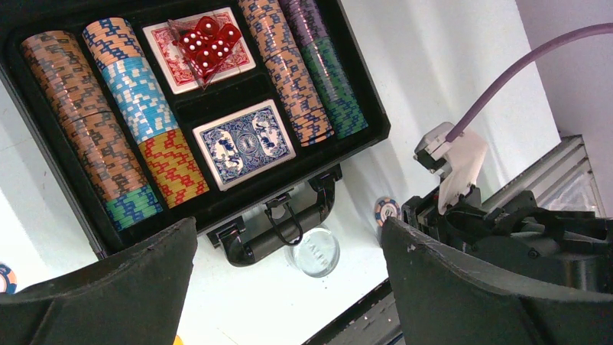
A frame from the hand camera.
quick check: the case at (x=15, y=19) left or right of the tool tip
left
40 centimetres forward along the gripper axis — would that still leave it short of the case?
no
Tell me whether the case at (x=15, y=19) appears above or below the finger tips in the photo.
above
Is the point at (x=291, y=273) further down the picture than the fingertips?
yes
